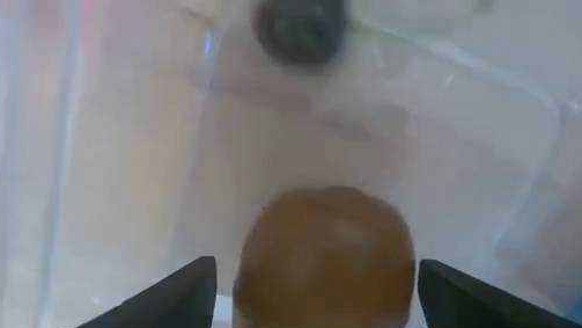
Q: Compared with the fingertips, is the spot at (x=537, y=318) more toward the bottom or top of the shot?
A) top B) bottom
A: B
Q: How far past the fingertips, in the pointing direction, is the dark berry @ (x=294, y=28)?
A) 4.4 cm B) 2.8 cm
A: B
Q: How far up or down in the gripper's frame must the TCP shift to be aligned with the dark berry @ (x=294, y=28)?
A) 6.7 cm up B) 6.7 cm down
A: A
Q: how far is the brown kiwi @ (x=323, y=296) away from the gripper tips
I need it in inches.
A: 0.6 in.
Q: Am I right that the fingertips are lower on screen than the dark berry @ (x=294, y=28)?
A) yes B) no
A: A
